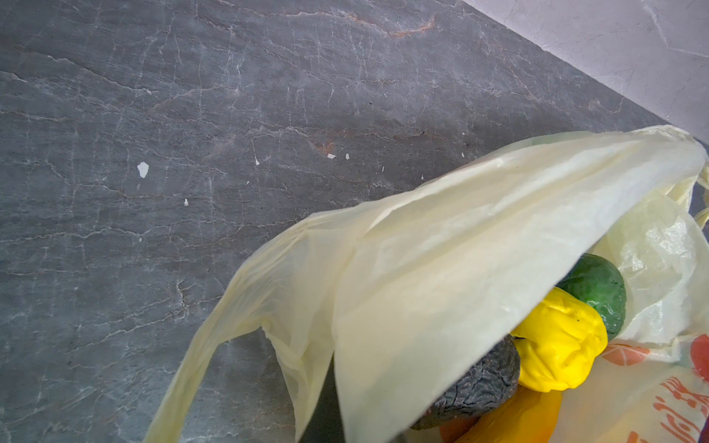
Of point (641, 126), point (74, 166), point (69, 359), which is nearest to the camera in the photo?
point (69, 359)

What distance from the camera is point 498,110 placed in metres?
0.29

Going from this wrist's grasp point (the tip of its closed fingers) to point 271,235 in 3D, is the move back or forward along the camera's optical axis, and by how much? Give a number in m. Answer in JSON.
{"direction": "forward", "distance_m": 0.085}

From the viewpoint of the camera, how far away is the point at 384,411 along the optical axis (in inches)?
2.81

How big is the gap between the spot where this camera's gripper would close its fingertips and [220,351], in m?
0.10

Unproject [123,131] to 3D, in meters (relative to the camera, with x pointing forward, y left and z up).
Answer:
(0.169, 0.157, 0.050)

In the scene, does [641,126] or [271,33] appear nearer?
[271,33]

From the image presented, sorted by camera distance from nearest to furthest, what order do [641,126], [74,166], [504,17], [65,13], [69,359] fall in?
1. [69,359]
2. [74,166]
3. [65,13]
4. [504,17]
5. [641,126]

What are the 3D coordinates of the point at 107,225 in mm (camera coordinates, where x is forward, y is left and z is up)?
(153, 152, -8)

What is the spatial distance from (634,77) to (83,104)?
67.5 centimetres

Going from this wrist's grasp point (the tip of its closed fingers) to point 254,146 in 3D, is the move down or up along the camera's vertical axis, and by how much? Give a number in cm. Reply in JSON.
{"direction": "up", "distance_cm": 9.8}

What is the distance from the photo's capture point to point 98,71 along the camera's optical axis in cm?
17.4

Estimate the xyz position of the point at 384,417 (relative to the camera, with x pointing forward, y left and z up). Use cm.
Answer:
(8.1, -1.0, -6.3)

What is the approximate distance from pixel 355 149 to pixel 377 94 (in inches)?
2.50

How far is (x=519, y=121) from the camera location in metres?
0.30

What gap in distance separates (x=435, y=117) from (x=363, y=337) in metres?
0.23

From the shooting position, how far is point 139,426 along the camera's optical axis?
13.3 centimetres

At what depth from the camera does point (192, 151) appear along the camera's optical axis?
178 mm

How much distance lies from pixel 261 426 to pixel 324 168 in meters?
0.17

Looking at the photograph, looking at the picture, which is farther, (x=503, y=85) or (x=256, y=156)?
(x=503, y=85)

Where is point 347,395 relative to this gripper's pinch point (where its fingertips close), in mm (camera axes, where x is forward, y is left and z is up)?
(-25, 1, 2)

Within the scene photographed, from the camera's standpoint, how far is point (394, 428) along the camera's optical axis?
0.07 metres

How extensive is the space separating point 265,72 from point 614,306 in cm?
30.7

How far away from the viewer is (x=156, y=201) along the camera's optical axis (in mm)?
164

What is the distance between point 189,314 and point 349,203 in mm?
128

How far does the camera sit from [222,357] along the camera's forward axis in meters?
0.15
